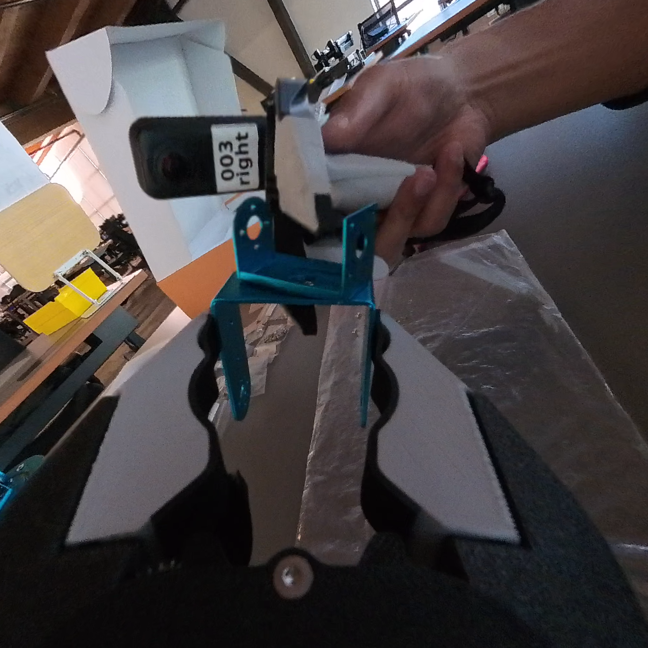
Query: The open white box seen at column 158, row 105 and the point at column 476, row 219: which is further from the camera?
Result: the open white box seen at column 158, row 105
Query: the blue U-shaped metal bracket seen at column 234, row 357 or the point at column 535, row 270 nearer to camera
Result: the blue U-shaped metal bracket seen at column 234, row 357
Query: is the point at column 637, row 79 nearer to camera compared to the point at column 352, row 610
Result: no
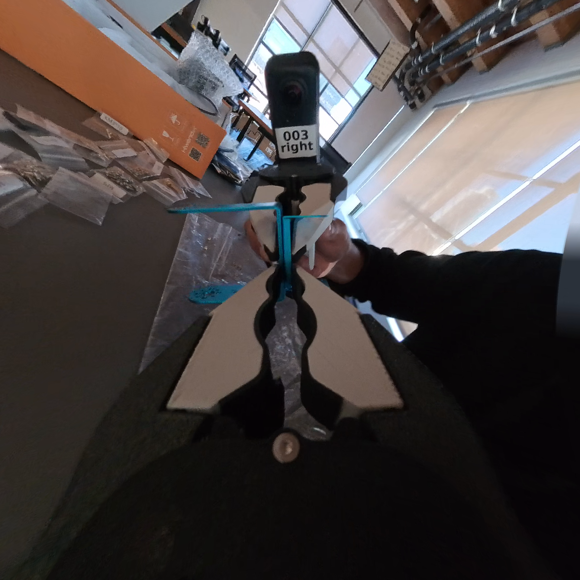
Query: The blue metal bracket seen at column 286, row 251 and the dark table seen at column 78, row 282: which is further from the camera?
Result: the dark table
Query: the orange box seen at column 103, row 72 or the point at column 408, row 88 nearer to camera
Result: the orange box seen at column 103, row 72
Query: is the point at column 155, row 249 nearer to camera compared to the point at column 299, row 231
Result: no
